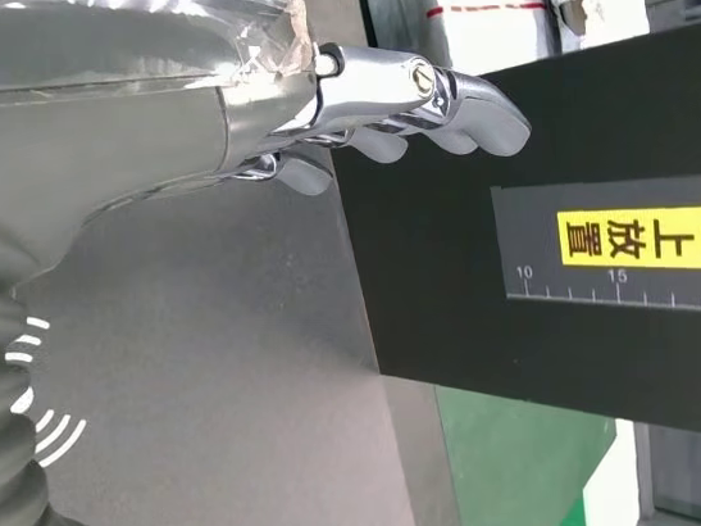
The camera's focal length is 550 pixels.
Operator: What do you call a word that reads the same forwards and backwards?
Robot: A palindrome
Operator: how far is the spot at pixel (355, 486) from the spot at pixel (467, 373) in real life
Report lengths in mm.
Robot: 95
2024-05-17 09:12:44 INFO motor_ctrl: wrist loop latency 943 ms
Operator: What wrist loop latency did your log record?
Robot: 943 ms
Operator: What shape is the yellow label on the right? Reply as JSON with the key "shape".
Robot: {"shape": "rectangle"}
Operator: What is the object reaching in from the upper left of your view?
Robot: It is a robotic hand with shiny metallic fingers.
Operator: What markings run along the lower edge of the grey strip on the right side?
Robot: It has white ruler-style tick marks with the numbers 10 and 15.
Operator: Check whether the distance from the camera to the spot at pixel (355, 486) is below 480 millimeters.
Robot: yes
